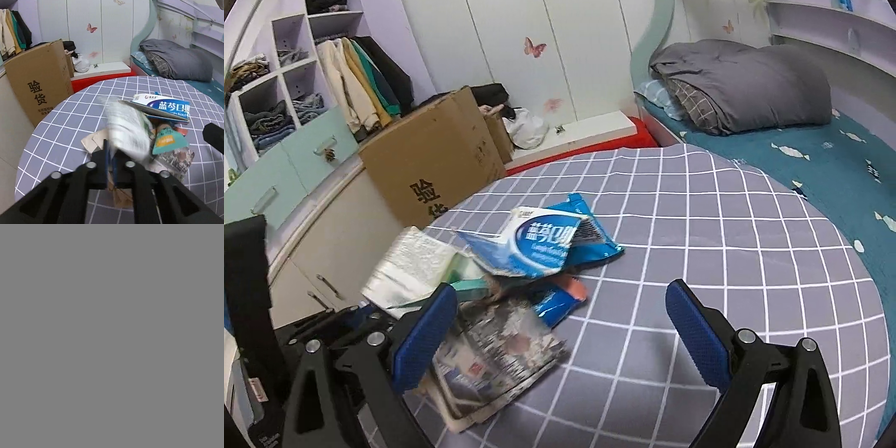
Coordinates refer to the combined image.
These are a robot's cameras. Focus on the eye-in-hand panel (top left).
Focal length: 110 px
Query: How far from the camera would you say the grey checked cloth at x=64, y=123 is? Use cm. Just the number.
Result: 21.3
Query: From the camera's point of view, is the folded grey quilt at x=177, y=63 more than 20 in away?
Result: Yes
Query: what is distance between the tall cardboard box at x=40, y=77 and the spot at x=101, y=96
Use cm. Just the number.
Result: 64.8
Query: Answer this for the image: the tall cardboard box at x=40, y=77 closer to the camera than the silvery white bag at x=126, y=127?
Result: No
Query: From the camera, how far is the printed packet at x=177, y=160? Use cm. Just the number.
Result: 12.4
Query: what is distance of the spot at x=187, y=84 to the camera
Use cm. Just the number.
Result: 32.1
